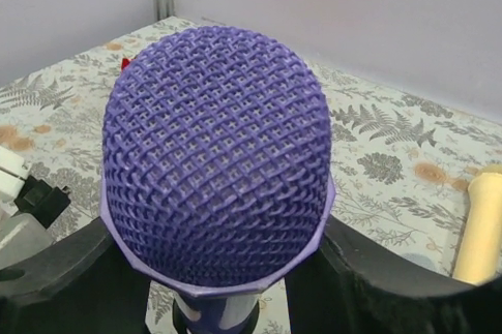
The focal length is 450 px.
front-most of the long cream-yellow plastic microphone at x=493, y=189, the purple microphone at x=218, y=192:
purple microphone
grip width for the purple microphone at x=218, y=192 (millimeters):
52
